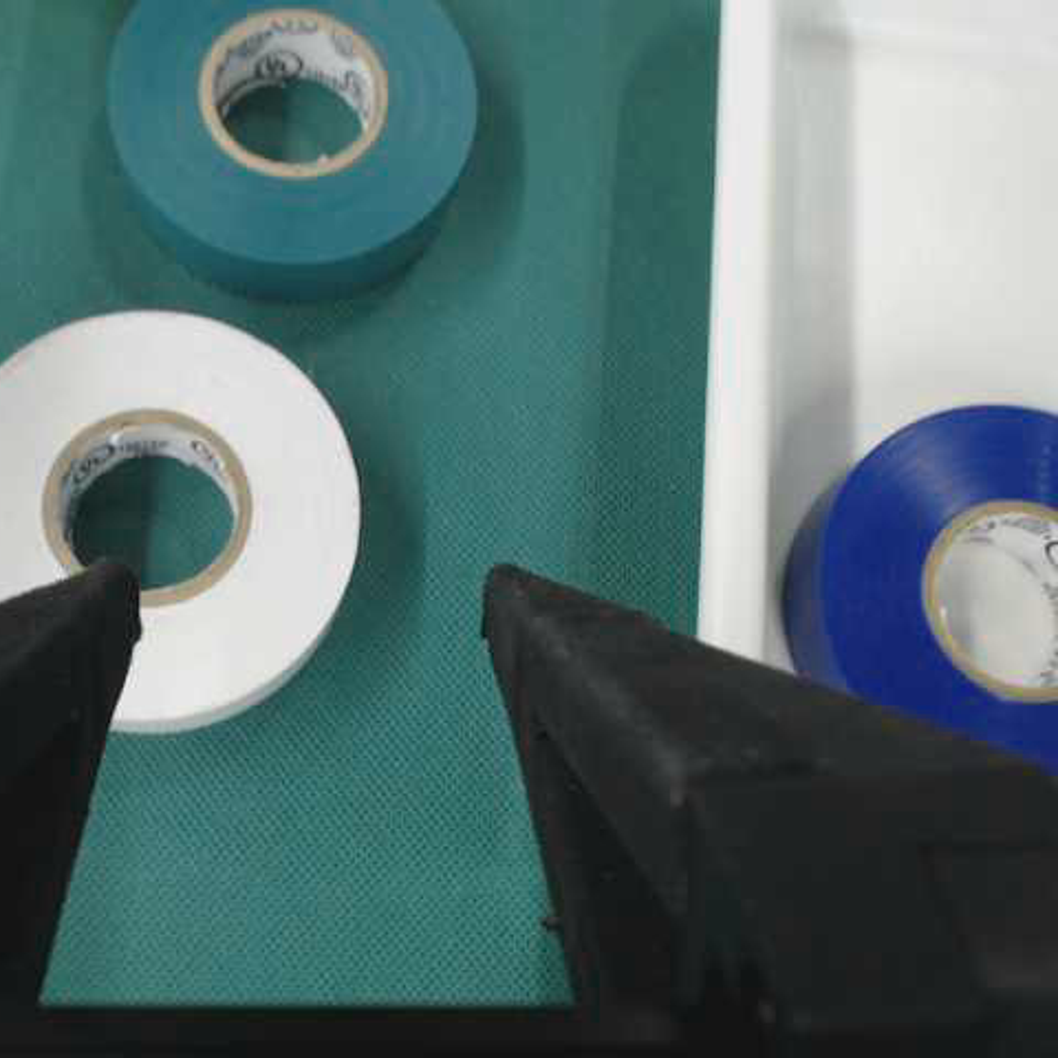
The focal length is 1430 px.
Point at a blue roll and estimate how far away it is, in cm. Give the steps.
Pixel: (272, 230)
Endpoints: (117, 149), (468, 149)
Apparent span = 468 - 117 = 351 px
True span: about 6.8 cm
Distance from the camera = focal length * true span / apparent span = 1430 * 6.8 / 351 = 27.7 cm
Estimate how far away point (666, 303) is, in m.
0.294
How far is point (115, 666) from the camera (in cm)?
14.5
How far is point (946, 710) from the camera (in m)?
0.252
